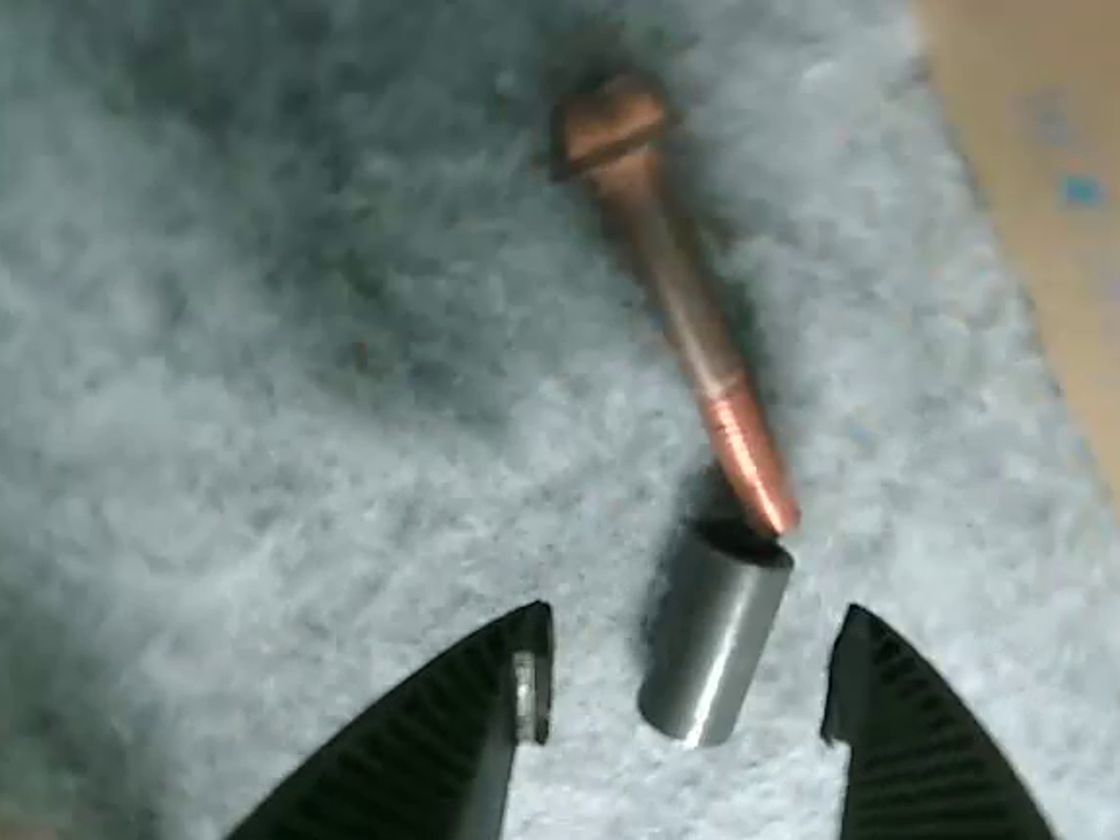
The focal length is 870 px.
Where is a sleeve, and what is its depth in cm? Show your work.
Location: (714, 630)
Opposite edges: (669, 735), (746, 525)
Size in pixels = sqrt((746 - 669)^2 + (735 - 525)^2) = 224 px
True size ≈ 3.8 cm
Distance from the camera = focal length * true size / size in pixels = 870 * 3.8 / 224 = 14.8 cm
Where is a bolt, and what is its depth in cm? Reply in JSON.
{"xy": [665, 271], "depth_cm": 13.4}
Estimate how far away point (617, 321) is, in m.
0.14
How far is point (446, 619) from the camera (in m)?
0.15
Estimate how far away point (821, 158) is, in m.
0.14
